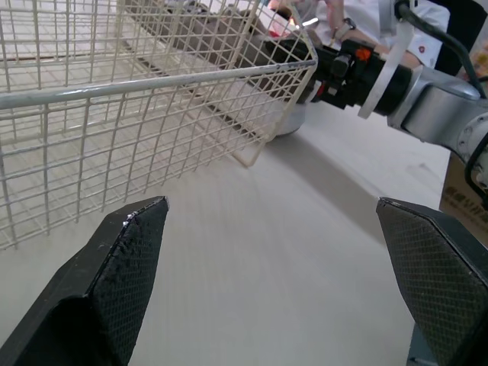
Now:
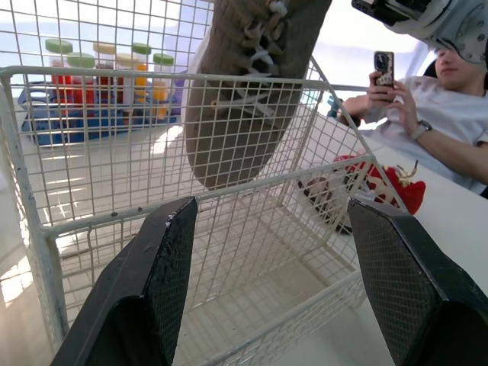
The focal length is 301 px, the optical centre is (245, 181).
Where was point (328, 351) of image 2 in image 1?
[208, 196]
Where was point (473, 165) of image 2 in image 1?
hidden
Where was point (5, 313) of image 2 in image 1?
out of view
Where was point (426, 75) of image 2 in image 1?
out of view
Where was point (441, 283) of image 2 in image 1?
on the gripper
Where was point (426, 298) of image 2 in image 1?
on the gripper
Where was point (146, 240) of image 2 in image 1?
on the gripper
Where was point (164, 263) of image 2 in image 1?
on the gripper
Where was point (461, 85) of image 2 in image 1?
out of view
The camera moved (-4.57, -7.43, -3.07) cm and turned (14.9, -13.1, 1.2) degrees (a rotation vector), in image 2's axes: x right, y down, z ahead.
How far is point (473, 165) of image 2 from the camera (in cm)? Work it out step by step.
Match in image 1: hidden, so can't triangulate
Estimated depth: about 86.8 cm
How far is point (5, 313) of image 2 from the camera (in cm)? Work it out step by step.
Match in image 1: out of view, so can't triangulate
Estimated depth: about 22.1 cm
